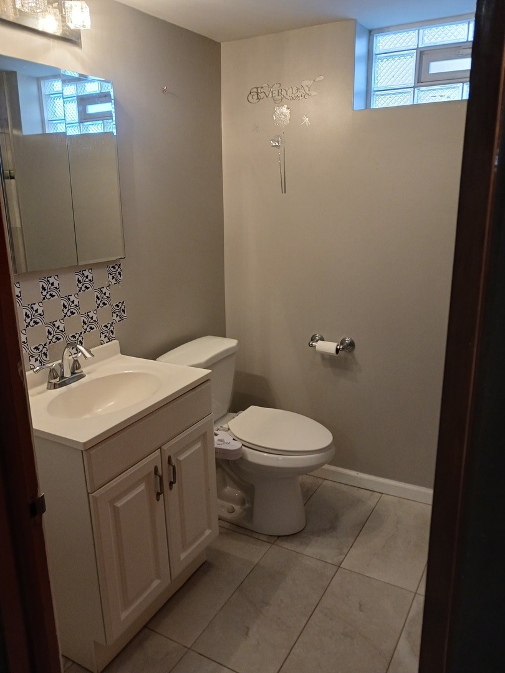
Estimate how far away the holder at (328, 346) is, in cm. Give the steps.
Edge pixels: (308, 343), (355, 347)
True span ≈ 22.4 cm
Span in the image = sqrt((355 - 308)^2 + (347 - 343)^2) = 47 px
Focal length ≈ 520 px
Depth = focal length * true span / span in the image = 520 * 22.4 / 47 = 247.8 cm
